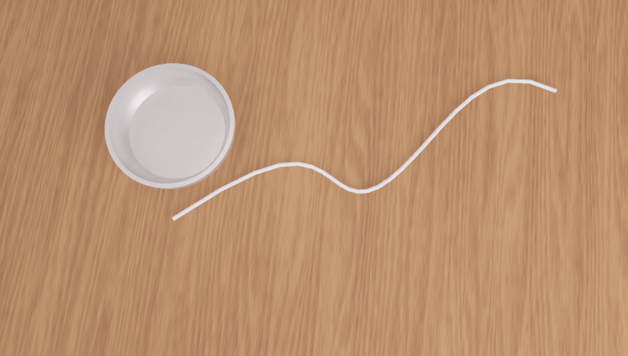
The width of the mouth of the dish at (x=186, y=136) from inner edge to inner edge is 11.9 centimetres.
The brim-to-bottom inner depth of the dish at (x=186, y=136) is 2.5 centimetres.
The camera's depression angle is 80 degrees.
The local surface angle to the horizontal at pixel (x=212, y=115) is 0 degrees.
